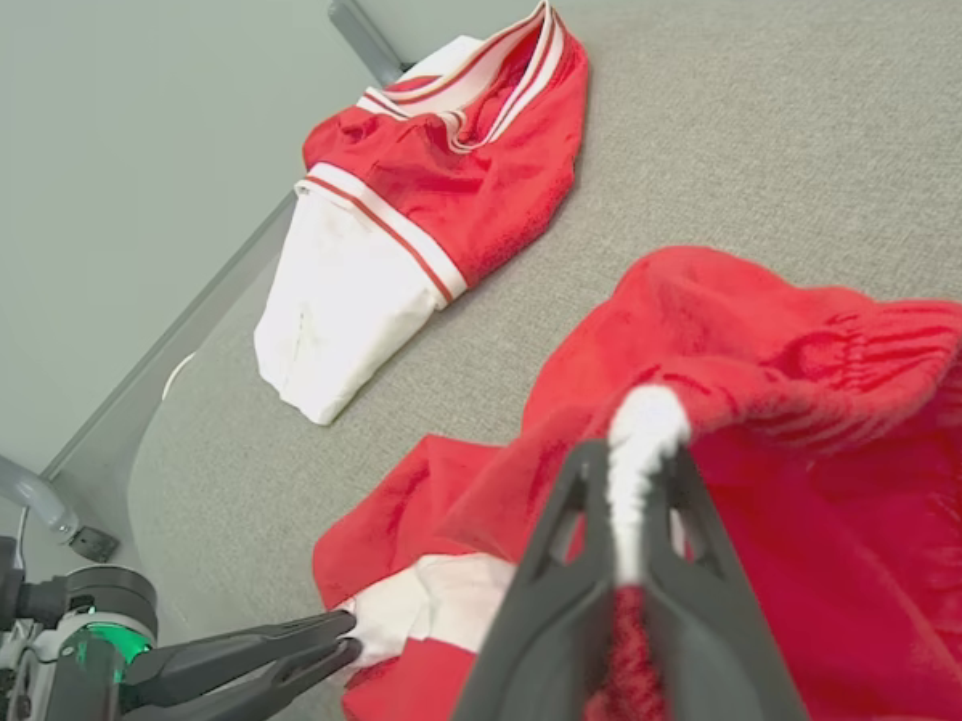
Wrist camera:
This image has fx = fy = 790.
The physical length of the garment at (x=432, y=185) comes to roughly 8.9 in.
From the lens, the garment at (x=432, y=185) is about 14.8 in away.
